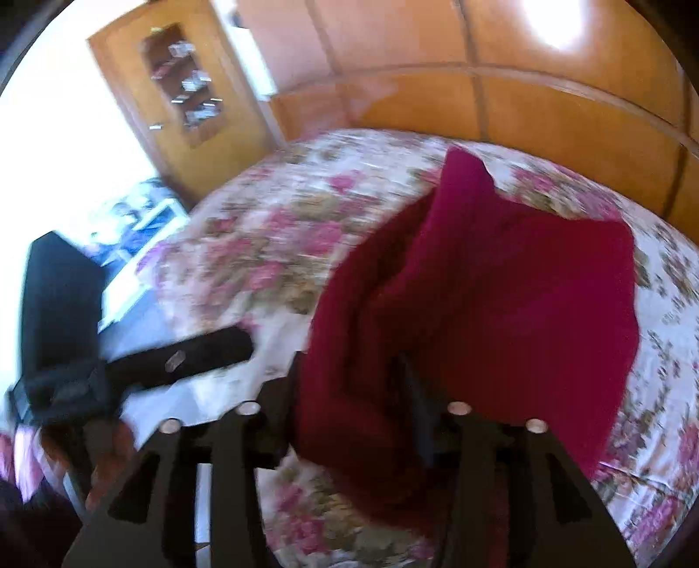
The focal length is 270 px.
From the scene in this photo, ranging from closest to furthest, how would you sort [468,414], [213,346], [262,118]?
[468,414] → [213,346] → [262,118]

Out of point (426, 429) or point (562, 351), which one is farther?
point (562, 351)

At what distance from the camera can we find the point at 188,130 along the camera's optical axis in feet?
5.003

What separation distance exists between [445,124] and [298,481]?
24.39 inches

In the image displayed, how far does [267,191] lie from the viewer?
1.487 feet

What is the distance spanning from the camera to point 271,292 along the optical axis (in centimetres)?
28.3

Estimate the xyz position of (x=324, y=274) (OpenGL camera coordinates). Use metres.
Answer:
(-0.025, 0.018, -0.278)

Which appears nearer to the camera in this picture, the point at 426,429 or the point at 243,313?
the point at 426,429

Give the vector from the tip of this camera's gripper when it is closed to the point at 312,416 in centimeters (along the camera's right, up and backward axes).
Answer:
(-1.4, -0.7, 4.3)

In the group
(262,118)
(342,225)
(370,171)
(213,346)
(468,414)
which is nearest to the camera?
(468,414)

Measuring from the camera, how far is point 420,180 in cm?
33.5

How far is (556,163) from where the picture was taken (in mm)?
329

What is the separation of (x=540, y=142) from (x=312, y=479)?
563mm

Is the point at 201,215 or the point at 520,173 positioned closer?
the point at 520,173

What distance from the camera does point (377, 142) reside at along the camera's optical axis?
466 mm

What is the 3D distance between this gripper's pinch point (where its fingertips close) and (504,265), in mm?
140

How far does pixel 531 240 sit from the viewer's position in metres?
0.182

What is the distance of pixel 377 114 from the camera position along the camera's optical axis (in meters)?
0.567

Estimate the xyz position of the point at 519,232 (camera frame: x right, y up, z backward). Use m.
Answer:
(0.145, 0.051, -0.192)

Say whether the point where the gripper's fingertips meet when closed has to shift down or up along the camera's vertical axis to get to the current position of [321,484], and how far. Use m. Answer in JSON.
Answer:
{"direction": "down", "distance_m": 0.097}

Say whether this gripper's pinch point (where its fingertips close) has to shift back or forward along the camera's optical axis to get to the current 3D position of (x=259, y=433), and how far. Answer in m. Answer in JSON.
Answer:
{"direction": "back", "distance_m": 0.059}

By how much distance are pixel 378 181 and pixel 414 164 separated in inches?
2.45

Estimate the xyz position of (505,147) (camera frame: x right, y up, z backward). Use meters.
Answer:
(0.272, 0.250, -0.361)

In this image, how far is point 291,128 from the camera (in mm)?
880

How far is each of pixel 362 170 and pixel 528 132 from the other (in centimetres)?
31.4

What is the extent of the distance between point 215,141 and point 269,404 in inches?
90.23

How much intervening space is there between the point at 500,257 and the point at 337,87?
2.196ft
